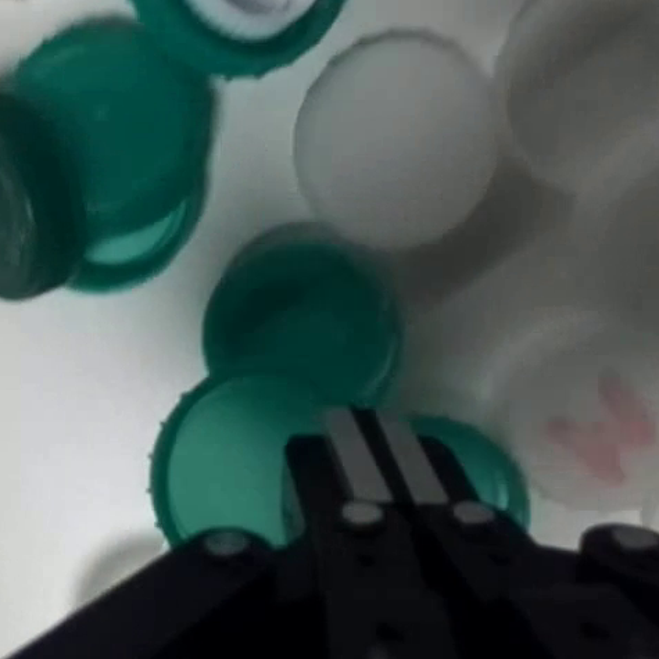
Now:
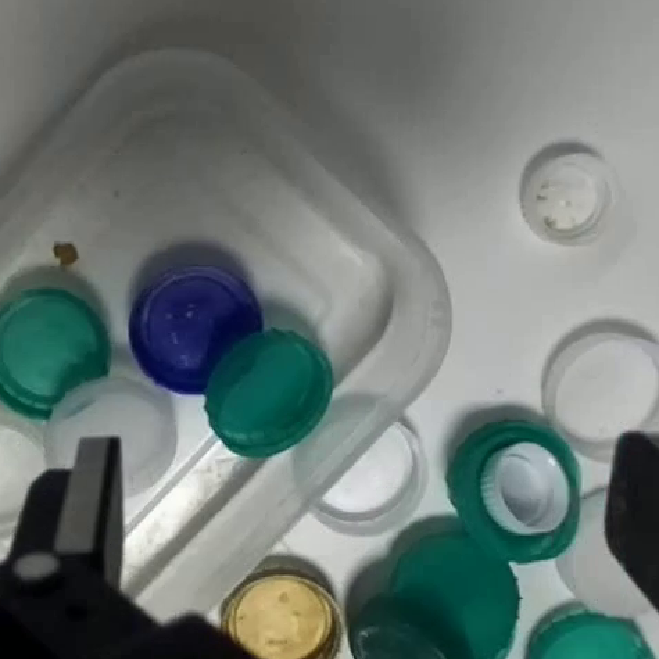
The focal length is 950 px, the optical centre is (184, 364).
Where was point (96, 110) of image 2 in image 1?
out of view
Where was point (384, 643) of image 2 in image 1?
out of view
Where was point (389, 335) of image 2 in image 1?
out of view
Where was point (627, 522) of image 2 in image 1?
on the gripper
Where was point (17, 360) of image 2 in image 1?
out of view
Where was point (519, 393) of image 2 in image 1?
out of view
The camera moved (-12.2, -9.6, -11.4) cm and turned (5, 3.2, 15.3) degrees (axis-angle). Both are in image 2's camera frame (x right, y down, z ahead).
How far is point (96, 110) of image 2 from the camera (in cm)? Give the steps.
Same point in image 1: out of view, so can't triangulate
Depth ≈ 28.8 cm
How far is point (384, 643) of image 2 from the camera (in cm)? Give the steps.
Same point in image 1: out of view, so can't triangulate
Depth ≈ 29.3 cm
